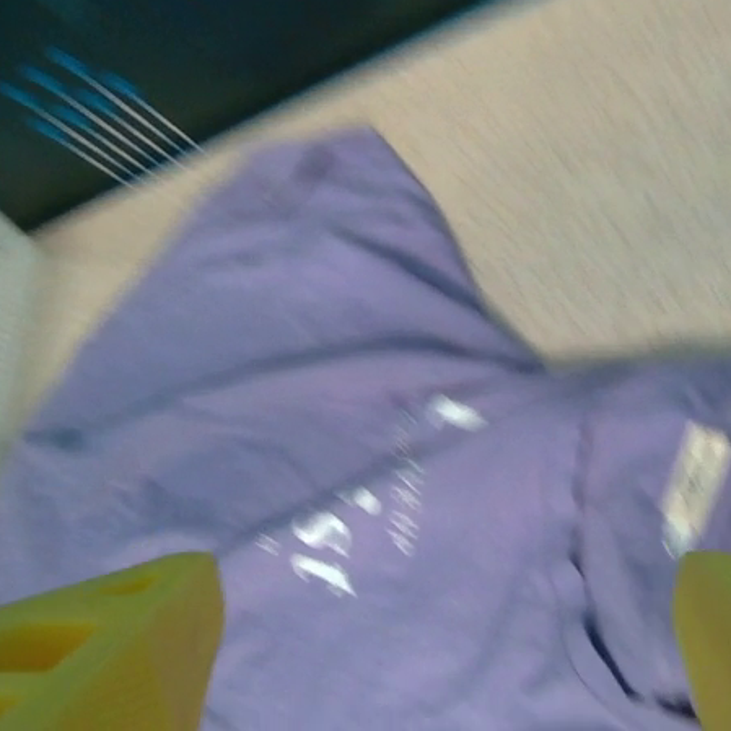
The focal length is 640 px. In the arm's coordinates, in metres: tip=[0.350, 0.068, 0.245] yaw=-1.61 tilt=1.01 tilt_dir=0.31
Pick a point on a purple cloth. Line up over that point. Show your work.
Purple cloth: pixel (428, 510)
Where the gripper would land: (700, 635)
Error right in the image ≈ -0.131 m
Error up in the image ≈ 0.067 m
Image right, in the arm's axes = (cos(yaw), sin(yaw)) = (cos(-1.61), sin(-1.61)) = (-0.039, -0.999)
Image up, in the arm's axes = (-sin(yaw), cos(yaw)) = (0.999, -0.039)
Move = error right * image right + error up * image up = -0.131 * (-0.039, -0.999) + 0.067 * (0.999, -0.039) = (0.072, 0.128) m
Target = tip + move = (0.350, 0.068) + (0.072, 0.128) = (0.422, 0.196) m
Distance to move = sqrt(0.072^2 + 0.128^2) = 0.147 m
Lined up already (within 0.02 m)? 0.147 >= 0.02, so no
